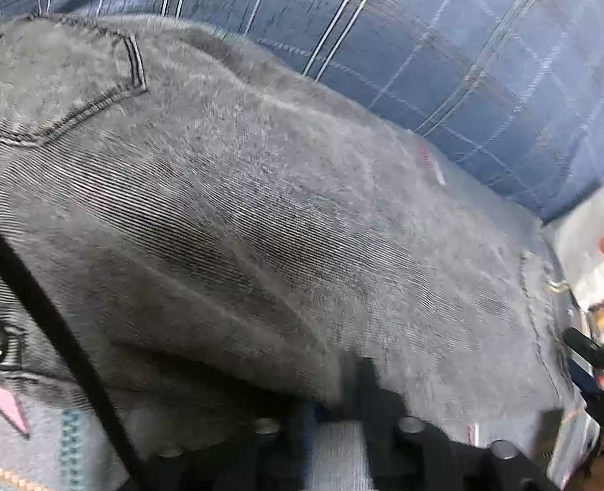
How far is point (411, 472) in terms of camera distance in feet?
0.171

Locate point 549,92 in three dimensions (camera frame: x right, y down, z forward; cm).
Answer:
(30.6, -21.5, 26.4)

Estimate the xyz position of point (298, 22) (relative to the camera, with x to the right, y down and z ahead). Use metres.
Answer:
(-0.009, -0.196, 0.216)

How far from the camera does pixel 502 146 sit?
0.328 meters

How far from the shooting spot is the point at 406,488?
0.052 metres

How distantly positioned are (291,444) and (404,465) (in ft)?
0.094

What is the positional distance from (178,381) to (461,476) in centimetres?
8.4

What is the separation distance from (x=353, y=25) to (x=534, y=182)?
368 mm

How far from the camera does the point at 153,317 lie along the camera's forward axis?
0.086 m

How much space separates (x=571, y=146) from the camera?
1.057ft

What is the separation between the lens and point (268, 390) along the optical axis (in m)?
0.093

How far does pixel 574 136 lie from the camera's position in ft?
1.013

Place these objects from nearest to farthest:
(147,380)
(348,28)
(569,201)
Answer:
(147,380) → (348,28) → (569,201)

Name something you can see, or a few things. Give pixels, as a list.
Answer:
- patterned grey bedsheet [5, 476]

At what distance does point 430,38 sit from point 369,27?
6.2cm

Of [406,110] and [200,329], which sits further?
[406,110]

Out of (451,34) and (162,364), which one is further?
(451,34)

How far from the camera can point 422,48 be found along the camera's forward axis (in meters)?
0.237
